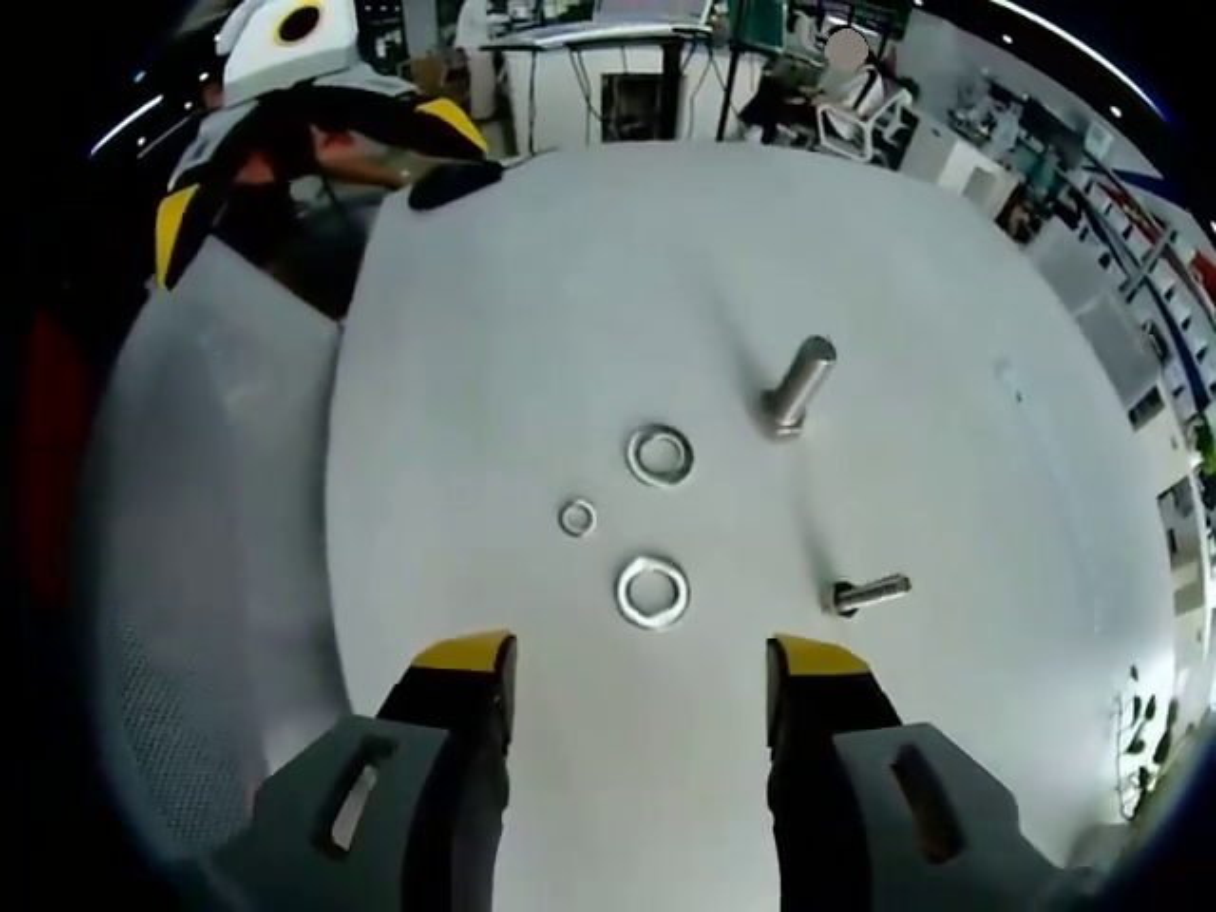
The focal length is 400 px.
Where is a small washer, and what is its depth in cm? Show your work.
Pixel: (648, 436)
Edges: (626, 456), (692, 456)
Size in pixels = 692 − 626 = 66 px
Real size ≈ 3.5 cm
Depth = focal length × real size / size in pixels = 400 × 3.5 / 66 = 21.2 cm
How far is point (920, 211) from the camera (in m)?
0.403
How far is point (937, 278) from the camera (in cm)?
31.9
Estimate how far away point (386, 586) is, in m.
0.179
